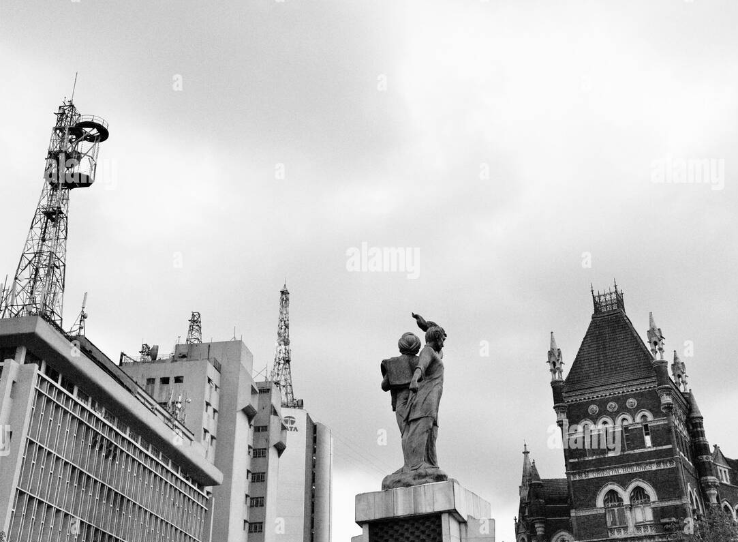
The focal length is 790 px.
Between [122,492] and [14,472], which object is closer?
[14,472]

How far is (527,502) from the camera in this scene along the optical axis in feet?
259

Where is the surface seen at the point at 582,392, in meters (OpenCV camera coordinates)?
(20.55, 11.65, 75.36)

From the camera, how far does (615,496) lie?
228ft

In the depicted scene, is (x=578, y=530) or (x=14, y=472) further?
(x=578, y=530)

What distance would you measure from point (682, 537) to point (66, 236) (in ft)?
172

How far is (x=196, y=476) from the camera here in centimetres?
7723

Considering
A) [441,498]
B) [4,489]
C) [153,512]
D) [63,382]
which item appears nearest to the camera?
[441,498]

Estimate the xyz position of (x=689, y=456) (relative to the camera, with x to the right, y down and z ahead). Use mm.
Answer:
(30051, 17389, 73279)

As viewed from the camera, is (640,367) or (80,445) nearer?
(80,445)

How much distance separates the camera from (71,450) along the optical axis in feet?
180

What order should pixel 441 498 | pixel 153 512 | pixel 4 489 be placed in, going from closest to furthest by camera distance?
pixel 441 498 → pixel 4 489 → pixel 153 512

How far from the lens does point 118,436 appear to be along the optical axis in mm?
62246

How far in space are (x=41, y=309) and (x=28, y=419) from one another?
1351cm

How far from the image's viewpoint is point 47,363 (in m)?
54.3

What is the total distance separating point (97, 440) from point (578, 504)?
136 feet

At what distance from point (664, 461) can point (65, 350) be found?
50.0 metres

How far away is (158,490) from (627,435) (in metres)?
42.0

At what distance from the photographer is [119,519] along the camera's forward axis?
2369 inches

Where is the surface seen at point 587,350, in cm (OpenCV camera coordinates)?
(2210, 799, 7937)

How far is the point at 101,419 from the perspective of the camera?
59427mm

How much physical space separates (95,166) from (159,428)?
921 inches

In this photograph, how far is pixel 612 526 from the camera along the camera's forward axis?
223ft
